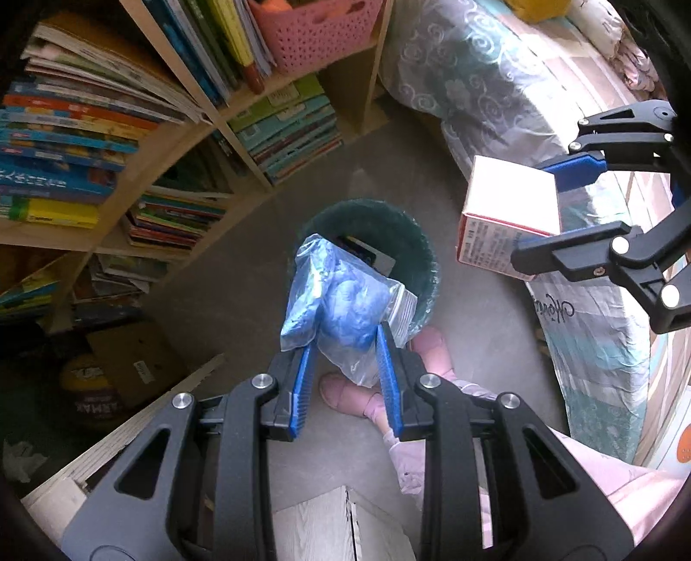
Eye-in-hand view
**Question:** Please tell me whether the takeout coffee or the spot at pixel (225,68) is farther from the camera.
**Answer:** Takeout coffee not found

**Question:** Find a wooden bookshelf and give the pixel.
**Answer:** (181,143)

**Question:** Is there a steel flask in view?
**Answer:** No

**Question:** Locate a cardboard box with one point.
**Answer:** (133,362)

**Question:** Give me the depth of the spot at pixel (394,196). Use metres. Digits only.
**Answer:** 0.691

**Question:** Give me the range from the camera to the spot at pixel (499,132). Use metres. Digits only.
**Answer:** 0.365

